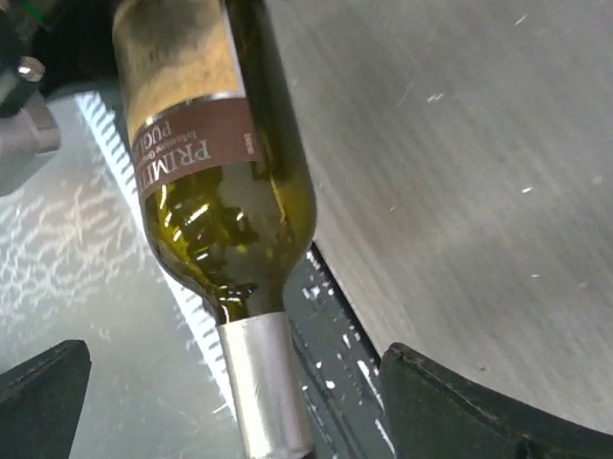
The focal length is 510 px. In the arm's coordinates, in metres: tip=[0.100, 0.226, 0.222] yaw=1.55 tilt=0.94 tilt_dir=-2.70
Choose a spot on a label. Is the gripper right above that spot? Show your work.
Label: at (189, 119)
Going straight down, the gripper lands at: (405, 295)
Gap right in the image ≈ -0.034 m
Gap up in the image ≈ 0.077 m
Image right, in the arm's axes = (cos(yaw), sin(yaw)) = (cos(1.55), sin(1.55)) = (0.021, 1.000)
Image up, in the arm's axes = (-sin(yaw), cos(yaw)) = (-1.000, 0.021)
Move = gap right × image right + gap up × image up = -0.034 × (0.021, 1.000) + 0.077 × (-1.000, 0.021) = (-0.078, -0.032) m
Goal = tip + move = (0.100, 0.226) + (-0.078, -0.032) = (0.022, 0.194) m
Length of the move = √((-0.078)² + (-0.032)²) = 0.084 m
Lined up (within 0.02 m)? 0.084 ≥ 0.02, so no
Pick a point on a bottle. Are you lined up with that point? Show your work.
Bottle: at (223, 181)
Going straight down, the gripper lands at: (405, 295)
Gap right in the image ≈ -0.021 m
Gap up in the image ≈ 0.054 m
Image right, in the arm's axes = (cos(yaw), sin(yaw)) = (cos(1.55), sin(1.55)) = (0.021, 1.000)
Image up, in the arm's axes = (-sin(yaw), cos(yaw)) = (-1.000, 0.021)
Move = gap right × image right + gap up × image up = -0.021 × (0.021, 1.000) + 0.054 × (-1.000, 0.021) = (-0.054, -0.020) m
Goal = tip + move = (0.100, 0.226) + (-0.054, -0.020) = (0.046, 0.206) m
Length of the move = √((-0.054)² + (-0.020)²) = 0.058 m
Lined up (within 0.02 m)? 0.058 ≥ 0.02, so no
